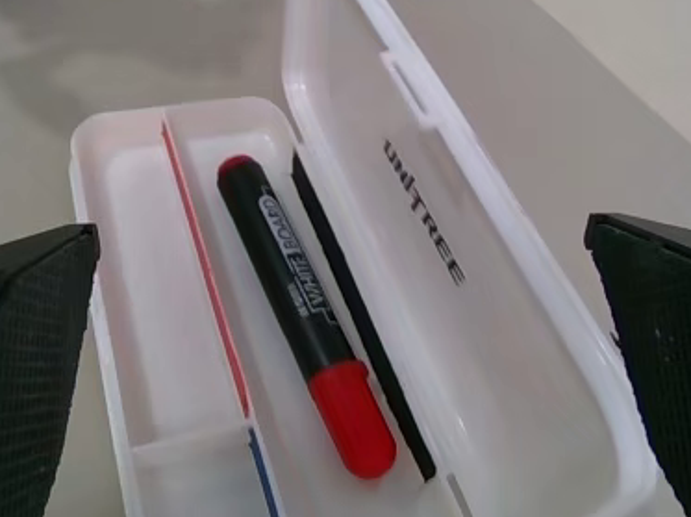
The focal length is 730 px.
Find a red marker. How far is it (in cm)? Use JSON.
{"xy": [334, 373], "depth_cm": 23.2}
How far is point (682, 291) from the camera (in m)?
0.080
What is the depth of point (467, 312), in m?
0.202
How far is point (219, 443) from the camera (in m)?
0.231
